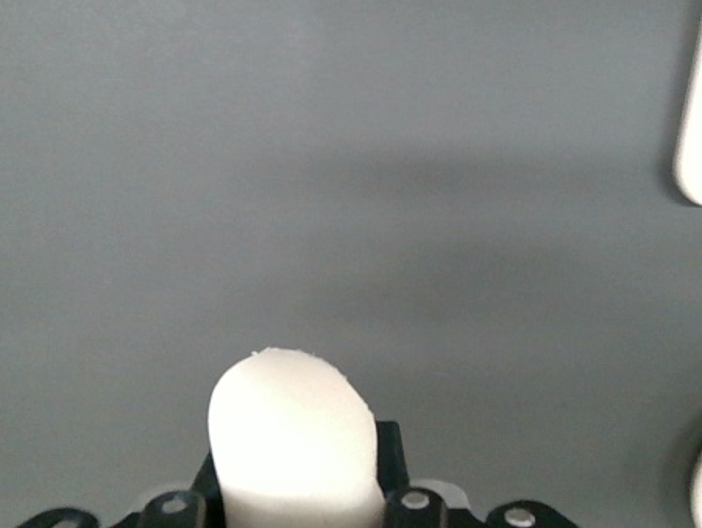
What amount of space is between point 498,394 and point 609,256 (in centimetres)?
14.0

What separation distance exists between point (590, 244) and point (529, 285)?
5.4cm

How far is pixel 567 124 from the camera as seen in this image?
42.2cm

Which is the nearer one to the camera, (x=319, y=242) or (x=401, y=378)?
(x=319, y=242)

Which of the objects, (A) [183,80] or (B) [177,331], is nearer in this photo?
(A) [183,80]

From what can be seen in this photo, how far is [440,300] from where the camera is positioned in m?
0.46

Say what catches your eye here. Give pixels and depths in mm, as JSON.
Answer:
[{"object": "bun", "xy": [294, 474], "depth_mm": 121}]

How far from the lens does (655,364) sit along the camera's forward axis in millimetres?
496

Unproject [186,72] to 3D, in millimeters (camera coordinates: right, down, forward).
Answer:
(-108, -126, 394)

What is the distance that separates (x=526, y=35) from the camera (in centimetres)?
40.0

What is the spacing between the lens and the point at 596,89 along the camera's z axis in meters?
0.41

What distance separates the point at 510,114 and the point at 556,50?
0.05m

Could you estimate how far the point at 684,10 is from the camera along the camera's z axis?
0.40 meters

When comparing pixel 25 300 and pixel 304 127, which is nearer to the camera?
pixel 304 127

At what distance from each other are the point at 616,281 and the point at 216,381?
32.1cm

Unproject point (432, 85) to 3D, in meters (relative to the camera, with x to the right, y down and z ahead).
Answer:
(0.055, -0.121, 0.407)

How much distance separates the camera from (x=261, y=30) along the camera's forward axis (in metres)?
0.39

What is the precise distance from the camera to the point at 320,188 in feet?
1.40
